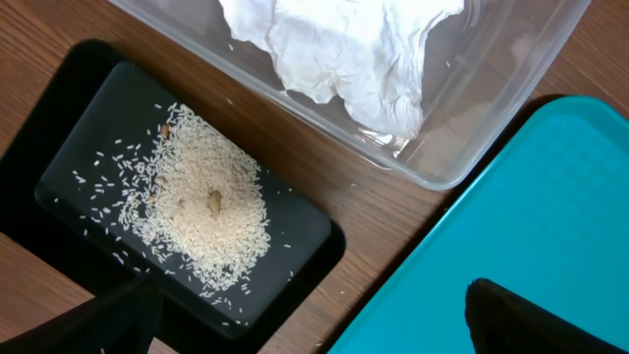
The range from the camera to pixel [292, 247] is 31.1 centimetres.
The estimated depth of pixel [317, 147] from the camera is 29.6 centimetres.
From the look of it, pixel [361, 251] is 31.3 centimetres from the camera.
The range from the camera to pixel [175, 17] is 27.5 centimetres.
Pixel [160, 279] lies at a distance from pixel [175, 17] of about 24.7 centimetres.
The camera depth at pixel [284, 192] is 30.1 centimetres.
Pixel [90, 297] is at a depth of 31.8 centimetres.
